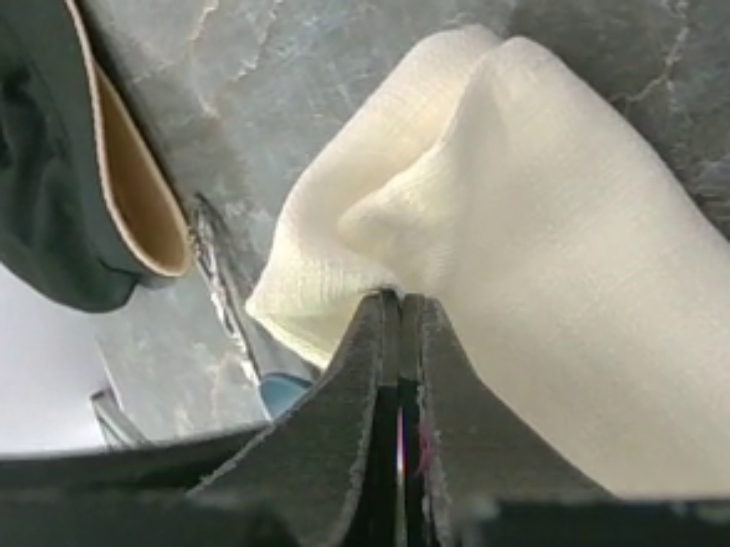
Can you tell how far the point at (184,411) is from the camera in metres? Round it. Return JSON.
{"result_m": 0.49}
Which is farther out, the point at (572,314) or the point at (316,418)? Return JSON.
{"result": "point at (572,314)"}
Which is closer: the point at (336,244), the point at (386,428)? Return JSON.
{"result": "point at (386,428)"}
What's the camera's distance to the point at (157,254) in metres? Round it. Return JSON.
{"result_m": 0.36}
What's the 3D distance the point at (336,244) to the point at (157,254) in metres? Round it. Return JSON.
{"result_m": 0.23}
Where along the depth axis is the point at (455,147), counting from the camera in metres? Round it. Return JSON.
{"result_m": 0.14}
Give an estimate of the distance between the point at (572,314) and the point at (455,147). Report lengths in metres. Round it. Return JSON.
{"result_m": 0.03}
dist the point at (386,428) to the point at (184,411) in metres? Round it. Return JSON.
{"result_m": 0.41}
